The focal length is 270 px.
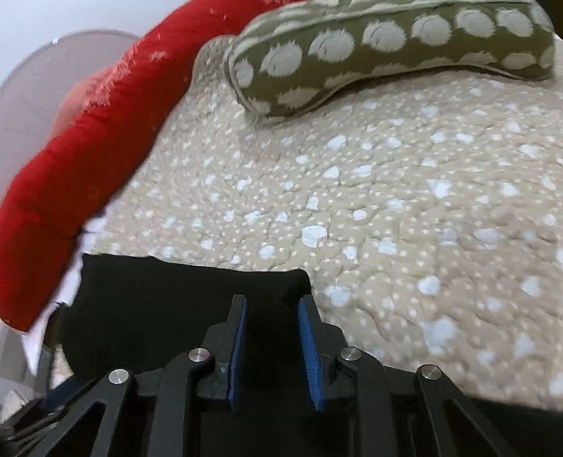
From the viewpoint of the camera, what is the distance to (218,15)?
16.73 inches

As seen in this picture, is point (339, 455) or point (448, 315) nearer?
point (339, 455)

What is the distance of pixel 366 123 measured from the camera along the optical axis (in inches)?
8.53

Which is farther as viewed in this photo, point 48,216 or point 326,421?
point 48,216

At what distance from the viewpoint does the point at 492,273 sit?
10.6 cm

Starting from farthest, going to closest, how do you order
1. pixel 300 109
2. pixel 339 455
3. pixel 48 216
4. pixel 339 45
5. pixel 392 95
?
pixel 48 216, pixel 300 109, pixel 392 95, pixel 339 45, pixel 339 455

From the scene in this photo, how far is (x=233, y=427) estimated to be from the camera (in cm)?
10.9

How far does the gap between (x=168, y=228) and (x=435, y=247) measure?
0.793ft

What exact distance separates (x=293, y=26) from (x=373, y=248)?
216 mm

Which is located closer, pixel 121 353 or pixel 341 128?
pixel 121 353

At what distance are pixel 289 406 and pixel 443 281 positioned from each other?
101mm

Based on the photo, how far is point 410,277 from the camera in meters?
0.129

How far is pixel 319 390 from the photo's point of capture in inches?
2.66

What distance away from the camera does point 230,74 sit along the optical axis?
24.8 centimetres

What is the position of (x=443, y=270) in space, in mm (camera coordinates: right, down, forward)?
(87, 22, 122)

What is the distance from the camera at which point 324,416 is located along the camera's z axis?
10.0 cm

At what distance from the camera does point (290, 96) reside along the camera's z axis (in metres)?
0.250

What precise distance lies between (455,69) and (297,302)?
283 millimetres

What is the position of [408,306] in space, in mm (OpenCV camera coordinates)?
(65, 39, 121)

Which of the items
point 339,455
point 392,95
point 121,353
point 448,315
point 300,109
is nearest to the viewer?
point 339,455

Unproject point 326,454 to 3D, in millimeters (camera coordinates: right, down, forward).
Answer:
(22, 103, 87)

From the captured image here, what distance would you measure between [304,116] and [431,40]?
0.533ft

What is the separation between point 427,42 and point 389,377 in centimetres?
26.2
